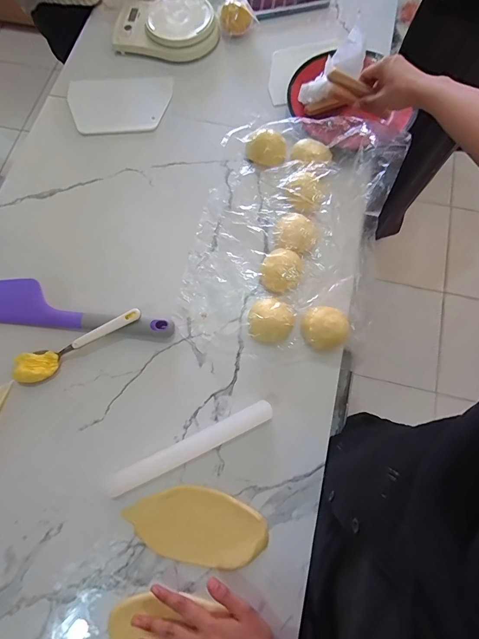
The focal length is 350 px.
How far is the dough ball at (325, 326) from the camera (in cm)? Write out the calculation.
Endpoints: (300, 328), (350, 328)
True size: about 6.9 cm
Size in the image = 350 - 300 = 50 px
Depth = focal length * true size / size in the image = 350 * 6.9 / 50 = 48.3 cm
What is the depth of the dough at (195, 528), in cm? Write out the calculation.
Endpoints: (123, 510), (268, 540)
True size: about 18.4 cm
Size in the image = sqrt((268 - 123)^2 + (540 - 510)^2) = 148 px
Depth = focal length * true size / size in the image = 350 * 18.4 / 148 = 43.5 cm
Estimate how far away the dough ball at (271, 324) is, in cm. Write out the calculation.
Endpoints: (272, 297), (271, 345)
True size: about 6.7 cm
Size in the image = sqrt((272 - 271)^2 + (345 - 297)^2) = 48 px
Depth = focal length * true size / size in the image = 350 * 6.7 / 48 = 48.9 cm
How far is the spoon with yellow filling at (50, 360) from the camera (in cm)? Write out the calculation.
Endpoints: (12, 370), (139, 318)
True size: about 19.0 cm
Size in the image = sqrt((139 - 12)^2 + (370 - 318)^2) = 137 px
Depth = focal length * true size / size in the image = 350 * 19.0 / 137 = 48.5 cm
